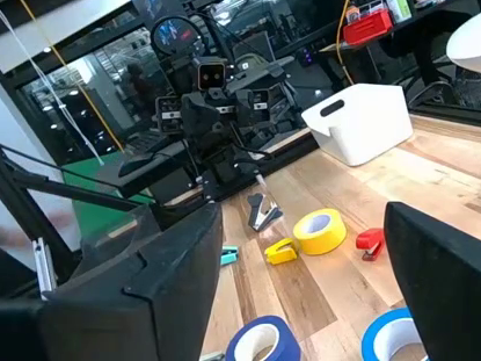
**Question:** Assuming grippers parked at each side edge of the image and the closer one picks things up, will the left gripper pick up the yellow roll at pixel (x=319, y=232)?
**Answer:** no

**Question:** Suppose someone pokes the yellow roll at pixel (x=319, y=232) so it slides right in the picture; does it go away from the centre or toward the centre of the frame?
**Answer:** away from the centre

